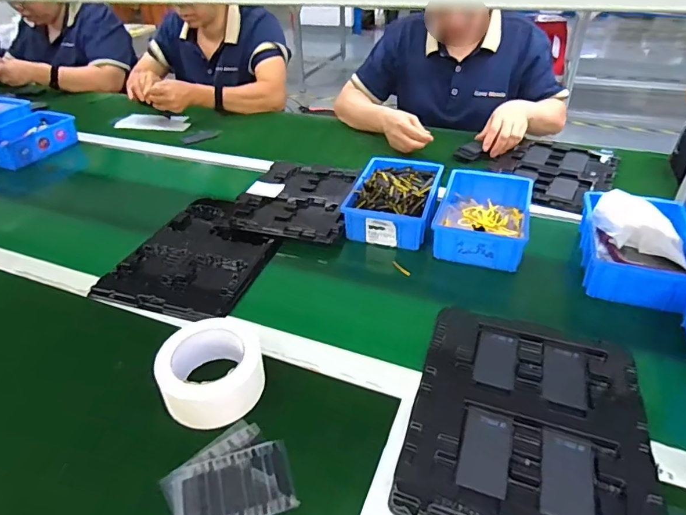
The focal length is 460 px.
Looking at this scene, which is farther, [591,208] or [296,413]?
[591,208]

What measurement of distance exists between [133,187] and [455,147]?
0.95 meters

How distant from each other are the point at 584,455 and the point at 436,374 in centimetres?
15.7

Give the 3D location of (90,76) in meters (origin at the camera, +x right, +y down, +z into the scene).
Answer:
(-0.828, -0.593, 1.459)

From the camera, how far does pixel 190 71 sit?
1404 mm

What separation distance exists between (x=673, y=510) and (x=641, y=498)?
27 mm

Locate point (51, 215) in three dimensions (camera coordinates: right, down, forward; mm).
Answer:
(-817, -120, 1260)

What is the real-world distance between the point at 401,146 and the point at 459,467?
2.353 ft

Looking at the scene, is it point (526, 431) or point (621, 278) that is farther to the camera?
point (621, 278)

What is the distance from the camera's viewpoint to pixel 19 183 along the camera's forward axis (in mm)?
1123

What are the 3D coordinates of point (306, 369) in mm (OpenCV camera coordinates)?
(-45, 130, 546)

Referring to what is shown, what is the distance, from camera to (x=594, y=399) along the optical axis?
50.8cm

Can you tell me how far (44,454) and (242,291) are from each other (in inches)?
12.02

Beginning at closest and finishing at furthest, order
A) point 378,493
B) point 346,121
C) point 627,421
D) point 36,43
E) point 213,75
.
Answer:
point 378,493, point 627,421, point 346,121, point 213,75, point 36,43

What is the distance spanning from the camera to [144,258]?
0.73 m

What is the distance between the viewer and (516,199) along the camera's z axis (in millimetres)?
832

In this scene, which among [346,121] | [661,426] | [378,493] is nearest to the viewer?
[378,493]

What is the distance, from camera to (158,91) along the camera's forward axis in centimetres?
116.4

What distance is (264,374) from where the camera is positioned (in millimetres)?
539

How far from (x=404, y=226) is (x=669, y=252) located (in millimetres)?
353

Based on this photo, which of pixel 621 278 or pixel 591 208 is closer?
pixel 621 278

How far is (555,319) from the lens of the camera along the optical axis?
2.324 feet

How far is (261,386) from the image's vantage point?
0.52 meters
